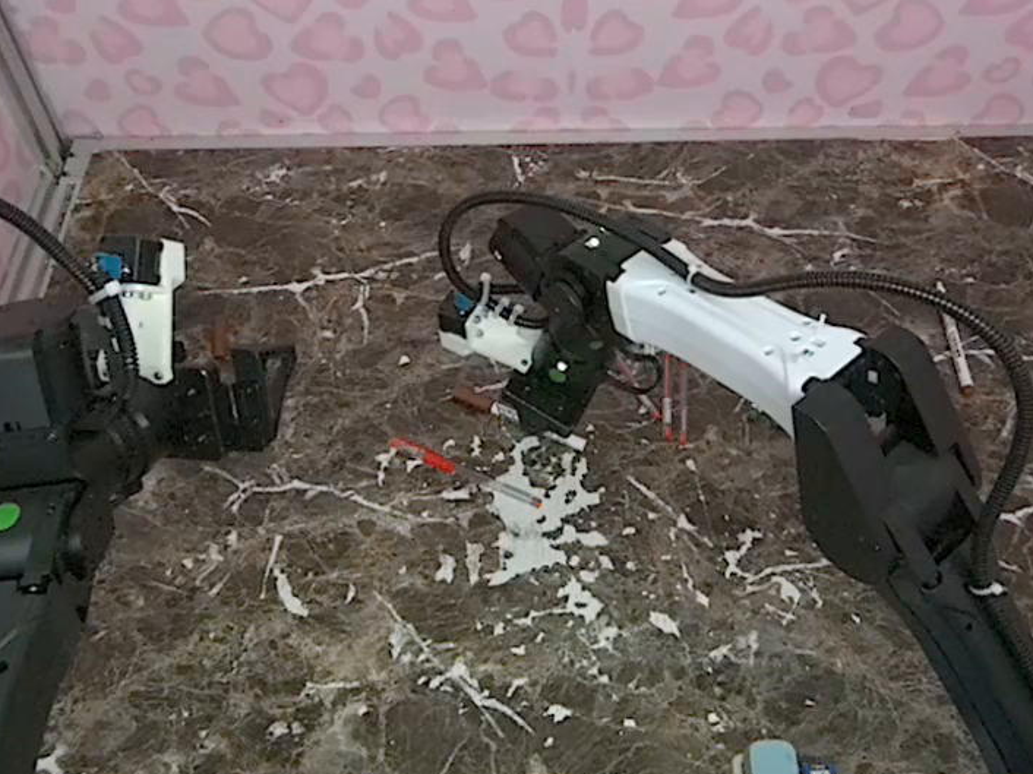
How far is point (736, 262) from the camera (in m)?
1.12
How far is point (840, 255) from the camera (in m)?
1.12
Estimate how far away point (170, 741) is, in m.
0.83
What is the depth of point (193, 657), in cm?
87.2
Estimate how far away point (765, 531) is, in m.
0.93
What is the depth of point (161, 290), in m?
0.69
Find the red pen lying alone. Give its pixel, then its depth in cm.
(401, 444), 98.5 cm
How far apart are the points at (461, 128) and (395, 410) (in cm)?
38.3
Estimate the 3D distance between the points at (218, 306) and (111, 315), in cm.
45.6
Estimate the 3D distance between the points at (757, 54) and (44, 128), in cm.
79.5
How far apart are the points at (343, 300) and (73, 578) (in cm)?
56.8
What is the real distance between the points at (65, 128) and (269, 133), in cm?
23.4
